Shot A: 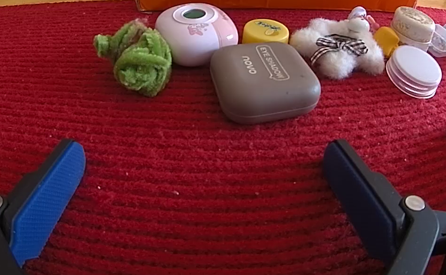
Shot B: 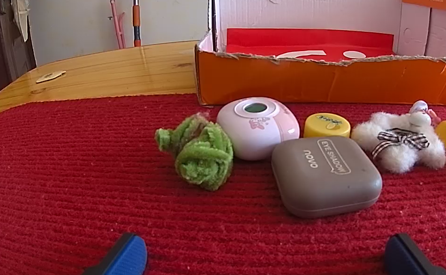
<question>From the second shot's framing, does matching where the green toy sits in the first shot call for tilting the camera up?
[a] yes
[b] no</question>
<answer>[b]</answer>
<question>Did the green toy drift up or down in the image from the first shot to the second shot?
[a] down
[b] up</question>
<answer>[a]</answer>
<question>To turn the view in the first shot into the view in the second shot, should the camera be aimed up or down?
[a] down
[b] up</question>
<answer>[b]</answer>
